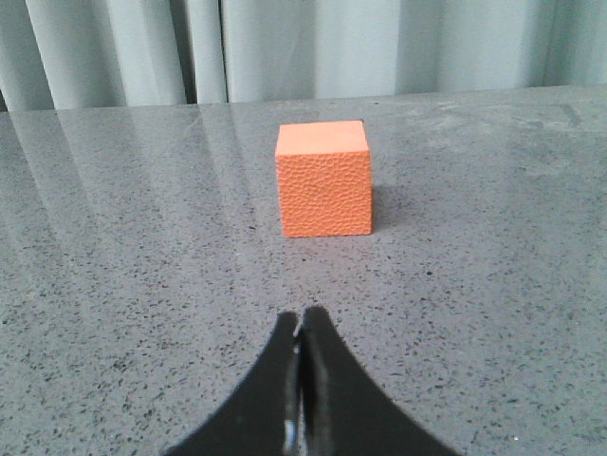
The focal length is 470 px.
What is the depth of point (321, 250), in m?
0.299
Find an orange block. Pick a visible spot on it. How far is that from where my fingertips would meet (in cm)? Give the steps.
Where the fingertips would meet: at (312, 345), depth ≈ 11.7 cm
Orange block: at (322, 190), depth ≈ 29.6 cm
Ahead = object depth - fingertip depth = 29.6 - 11.7 = 17.9 cm
Right of the fingertips ≈ 1.1 cm
Down from the fingertips ≈ -4.9 cm
Straight-line distance = √(ahead² + right² + down²) = √(17.9² + 1.1² + (-4.9)²) = 18.6 cm
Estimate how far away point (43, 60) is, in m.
0.658
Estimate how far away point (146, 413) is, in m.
0.196
